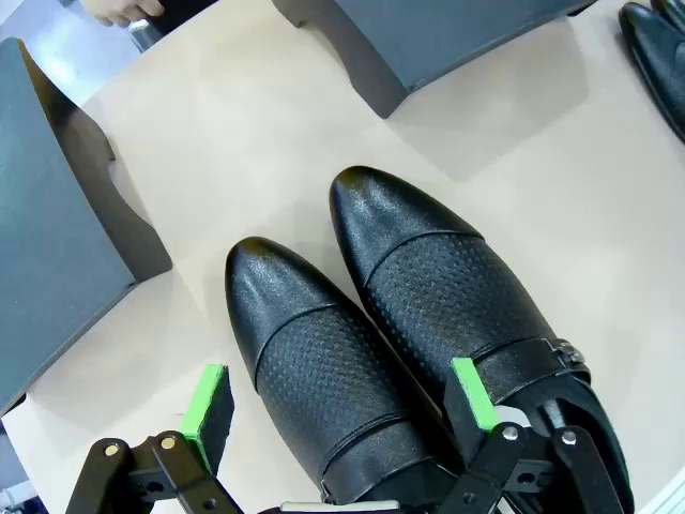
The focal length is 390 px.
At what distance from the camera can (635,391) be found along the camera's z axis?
0.731 feet

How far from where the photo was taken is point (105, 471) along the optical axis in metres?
0.076

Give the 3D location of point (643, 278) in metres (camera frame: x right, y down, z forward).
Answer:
(0.231, 0.012, 0.233)

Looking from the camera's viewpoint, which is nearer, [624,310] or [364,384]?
[364,384]

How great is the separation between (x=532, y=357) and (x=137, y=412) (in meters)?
0.275

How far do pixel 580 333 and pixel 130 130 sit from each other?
0.394 meters

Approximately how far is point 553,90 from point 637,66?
0.381 feet

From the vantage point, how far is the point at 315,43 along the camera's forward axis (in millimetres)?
283

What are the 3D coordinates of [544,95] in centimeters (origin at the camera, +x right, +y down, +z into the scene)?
(16.0, -13.2, 25.8)

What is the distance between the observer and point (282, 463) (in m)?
0.244

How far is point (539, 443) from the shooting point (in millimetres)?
89

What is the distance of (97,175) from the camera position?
0.778ft

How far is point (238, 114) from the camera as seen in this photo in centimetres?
28.1

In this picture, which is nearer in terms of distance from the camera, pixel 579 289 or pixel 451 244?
pixel 451 244

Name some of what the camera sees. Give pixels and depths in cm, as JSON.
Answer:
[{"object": "dark grey block", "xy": [54, 214], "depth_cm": 20.1}]

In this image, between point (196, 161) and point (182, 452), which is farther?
point (196, 161)

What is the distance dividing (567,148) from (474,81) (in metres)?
0.088

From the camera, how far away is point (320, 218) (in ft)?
0.862
